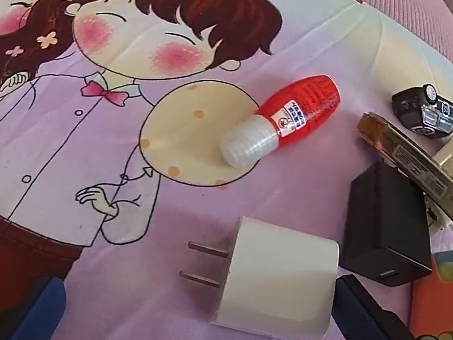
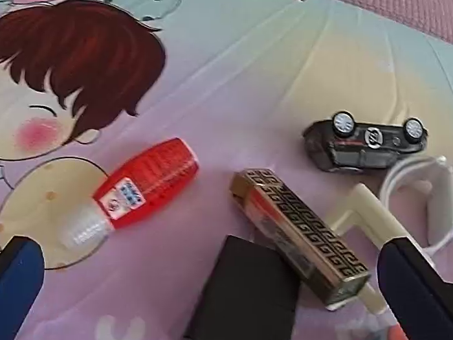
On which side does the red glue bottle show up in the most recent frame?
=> left
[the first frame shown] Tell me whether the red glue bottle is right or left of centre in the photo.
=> right
